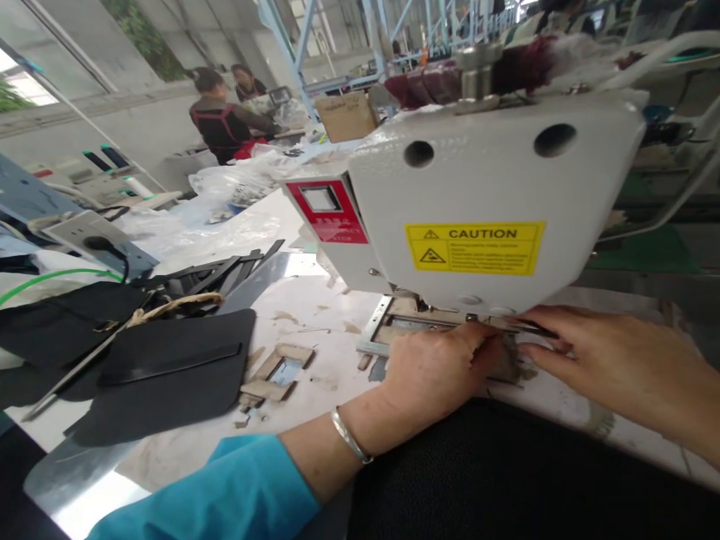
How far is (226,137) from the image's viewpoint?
7.485 ft

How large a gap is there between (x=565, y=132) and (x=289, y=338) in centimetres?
35.2

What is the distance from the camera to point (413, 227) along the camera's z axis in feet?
0.471

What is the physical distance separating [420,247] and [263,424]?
0.279m

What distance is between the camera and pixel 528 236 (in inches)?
4.76

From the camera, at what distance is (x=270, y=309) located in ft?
1.333

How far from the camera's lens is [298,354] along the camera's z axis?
32.3cm

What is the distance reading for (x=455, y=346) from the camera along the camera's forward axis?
19.7cm

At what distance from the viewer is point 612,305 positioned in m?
0.271

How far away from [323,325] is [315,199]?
0.251 meters

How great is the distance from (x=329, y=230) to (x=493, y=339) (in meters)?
0.187

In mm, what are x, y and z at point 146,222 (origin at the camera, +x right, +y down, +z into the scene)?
(-731, -214, 1018)

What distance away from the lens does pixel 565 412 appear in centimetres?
20.5

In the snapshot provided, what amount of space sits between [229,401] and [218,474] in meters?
0.124

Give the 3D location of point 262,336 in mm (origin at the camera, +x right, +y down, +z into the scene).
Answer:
(-127, 117, 365)

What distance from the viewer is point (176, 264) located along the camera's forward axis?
656mm

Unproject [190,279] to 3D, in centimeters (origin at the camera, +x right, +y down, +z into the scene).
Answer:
(-33.3, 2.6, 56.9)

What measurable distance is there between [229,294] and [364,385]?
12.95 inches
